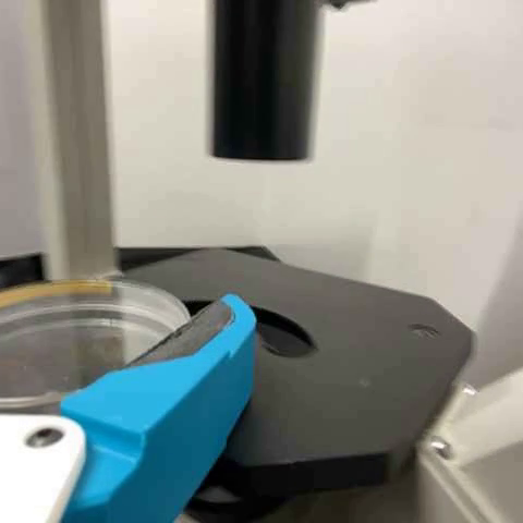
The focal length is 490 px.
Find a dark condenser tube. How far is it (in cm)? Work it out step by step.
Location: (266, 38)
Edges: (214, 78), (314, 80)
Apparent size = √((314 - 214)² + (80 - 78)²) = 100 px
True size ≈ 3.9 cm
Distance = focal length · true size / apparent size = 490 · 3.9 / 100 = 19.1 cm
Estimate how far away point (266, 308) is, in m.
0.251
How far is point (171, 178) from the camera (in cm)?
103.5
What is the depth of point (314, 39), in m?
0.189
